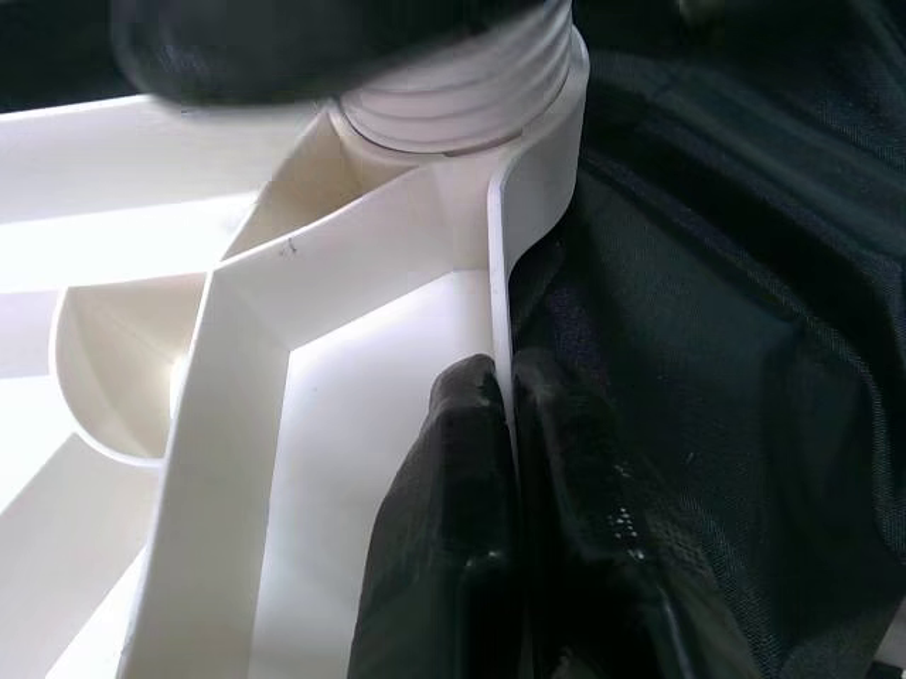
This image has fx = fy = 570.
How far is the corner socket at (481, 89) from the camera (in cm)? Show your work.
True size ~ 4.3 cm
Opposite edges: (369, 141), (568, 51)
Size in pixels = sqrt((568 - 369)**2 + (141 - 51)**2) = 218 px
Distance from the camera = focal length * true size / size in pixels = 570 * 4.3 / 218 = 11.2 cm
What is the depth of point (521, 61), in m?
0.096
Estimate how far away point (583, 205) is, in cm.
14.2
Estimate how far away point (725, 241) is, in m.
0.133
